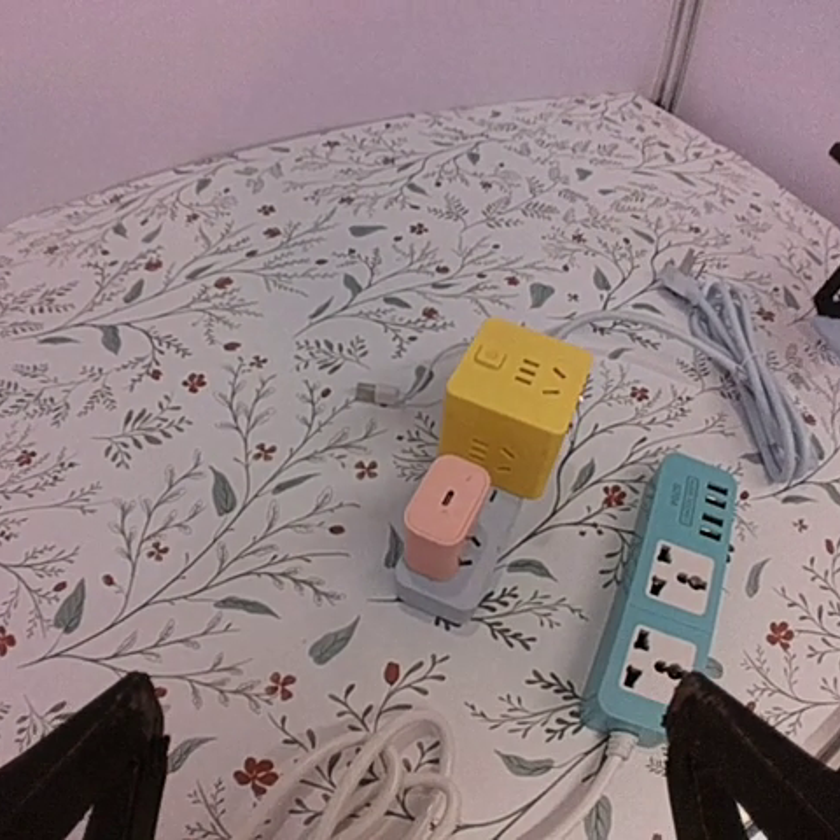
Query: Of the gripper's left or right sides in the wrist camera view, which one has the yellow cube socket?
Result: right
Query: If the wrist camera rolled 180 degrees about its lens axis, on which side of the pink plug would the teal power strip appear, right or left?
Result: left
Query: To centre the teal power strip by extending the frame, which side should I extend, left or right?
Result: right
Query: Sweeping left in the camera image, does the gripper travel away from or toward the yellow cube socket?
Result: away from
